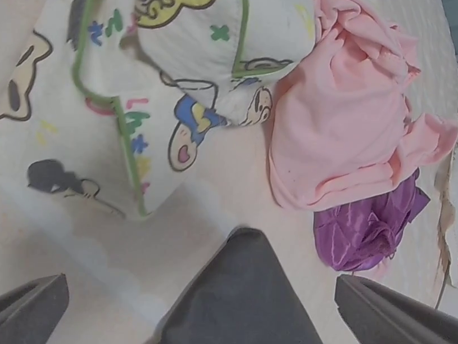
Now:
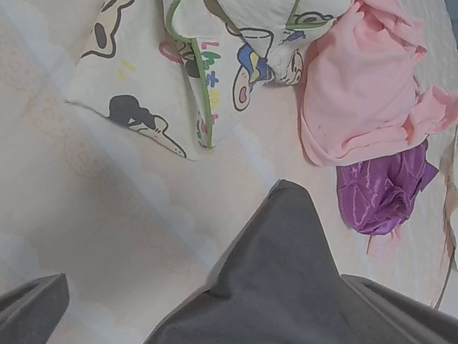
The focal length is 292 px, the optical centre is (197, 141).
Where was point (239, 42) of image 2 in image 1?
[177, 93]
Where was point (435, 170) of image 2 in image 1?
[426, 198]
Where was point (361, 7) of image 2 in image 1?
[339, 33]
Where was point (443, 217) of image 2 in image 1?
[438, 232]
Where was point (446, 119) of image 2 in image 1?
[439, 149]
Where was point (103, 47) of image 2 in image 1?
[16, 109]
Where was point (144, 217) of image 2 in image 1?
[79, 283]
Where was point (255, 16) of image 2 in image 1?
[190, 66]
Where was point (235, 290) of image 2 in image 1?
out of view
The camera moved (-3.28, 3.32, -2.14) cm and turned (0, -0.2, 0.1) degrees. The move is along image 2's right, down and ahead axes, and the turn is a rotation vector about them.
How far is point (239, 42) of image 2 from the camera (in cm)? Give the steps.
Match in image 1: (177, 93)
Lens distortion: small
Corrected for the turn = (177, 93) rotated by (0, 0.2, -0.1) degrees = (178, 93)
Shift in x = 178 - 239 = -61 px
Pixels from centre = 178 - 197 = -19 px
Depth = (focal length · move right - pixels from centre · move ahead) / shift = (292 · (-3.28) - (-19) · (-2.14)) / (-61) = (-957.76 - 40.66) / (-61) = -998.42 / (-61) = 16.4 cm
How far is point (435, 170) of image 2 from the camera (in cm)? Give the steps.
Match in image 1: (426, 198)
Lens distortion: too large to triangulate
Estimated depth ≈ 33.0 cm
